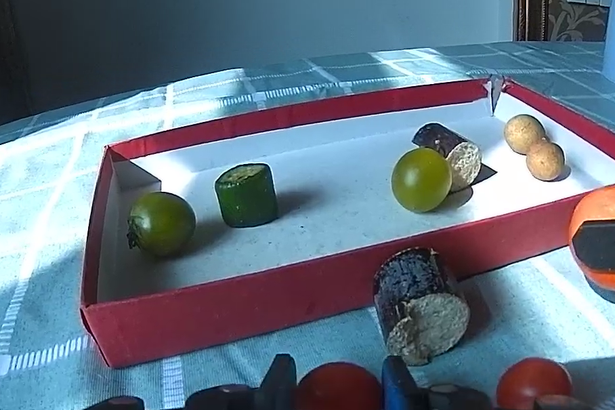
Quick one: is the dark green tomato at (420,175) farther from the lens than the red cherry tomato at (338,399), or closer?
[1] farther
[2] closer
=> [1]
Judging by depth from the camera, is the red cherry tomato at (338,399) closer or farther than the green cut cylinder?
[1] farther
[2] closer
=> [2]
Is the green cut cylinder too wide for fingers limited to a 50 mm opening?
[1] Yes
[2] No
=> [2]
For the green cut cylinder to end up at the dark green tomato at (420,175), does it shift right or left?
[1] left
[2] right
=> [2]
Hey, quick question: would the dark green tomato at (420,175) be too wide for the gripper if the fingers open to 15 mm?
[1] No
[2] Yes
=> [2]
